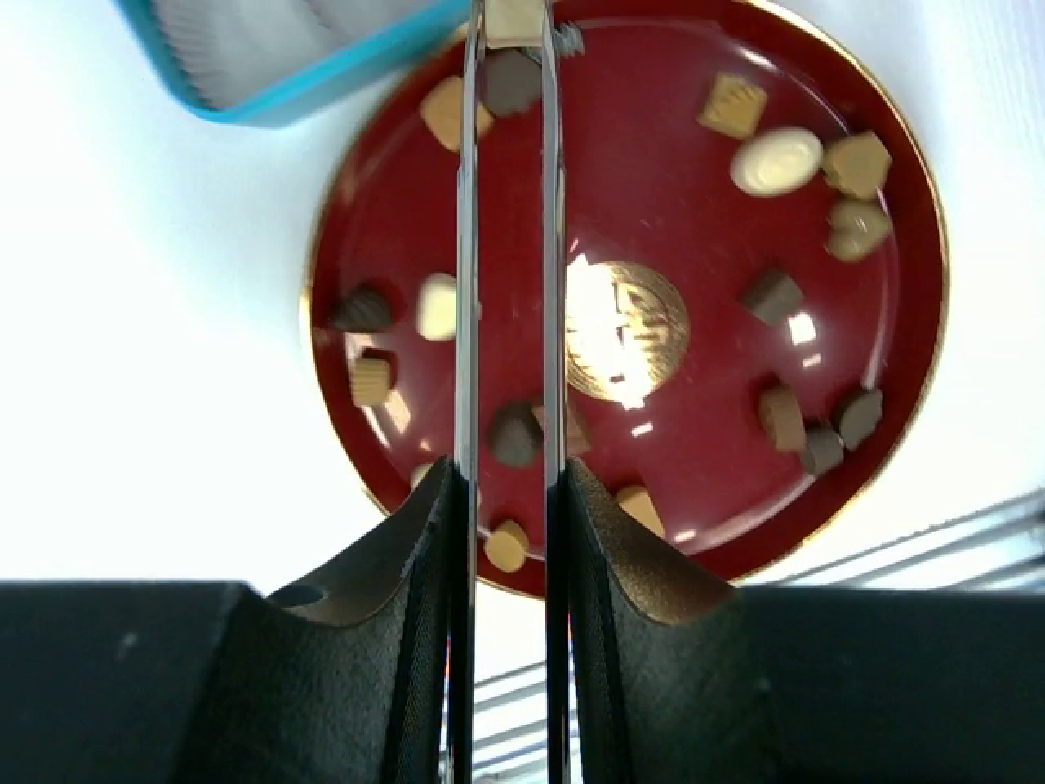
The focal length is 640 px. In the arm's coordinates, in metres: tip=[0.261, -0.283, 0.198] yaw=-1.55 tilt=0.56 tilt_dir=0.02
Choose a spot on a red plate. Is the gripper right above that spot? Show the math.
Red plate: at (655, 203)
Where the gripper would land: (513, 319)
Offset right in the picture ≈ 0.067 m
Offset up in the picture ≈ 0.057 m
Picture right, in the arm's axes = (cos(yaw), sin(yaw)) = (cos(-1.55), sin(-1.55)) = (0.021, -1.000)
Picture up, in the arm's axes = (-sin(yaw), cos(yaw)) = (1.000, 0.021)
Move = offset right × picture right + offset up × picture up = 0.067 × (0.021, -1.000) + 0.057 × (1.000, 0.021) = (0.058, -0.066) m
New position = tip + move = (0.261, -0.283) + (0.058, -0.066) = (0.319, -0.349) m
Length of the move = √(0.058² + (-0.066)²) = 0.088 m
Lined up (within 0.02 m)? 0.088 ≥ 0.02, so no
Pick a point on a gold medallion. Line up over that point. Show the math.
Gold medallion: at (626, 314)
Where the gripper would land: (513, 319)
Offset right in the picture ≈ 0.056 m
Offset up in the picture ≈ 0.003 m
Picture right, in the arm's axes = (cos(yaw), sin(yaw)) = (cos(-1.55), sin(-1.55)) = (0.021, -1.000)
Picture up, in the arm's axes = (-sin(yaw), cos(yaw)) = (1.000, 0.021)
Move = offset right × picture right + offset up × picture up = 0.056 × (0.021, -1.000) + 0.003 × (1.000, 0.021) = (0.004, -0.056) m
New position = tip + move = (0.261, -0.283) + (0.004, -0.056) = (0.265, -0.339) m
Length of the move = √(0.004² + (-0.056)²) = 0.056 m
Already lined up (within 0.02 m)? 0.056 ≥ 0.02, so no
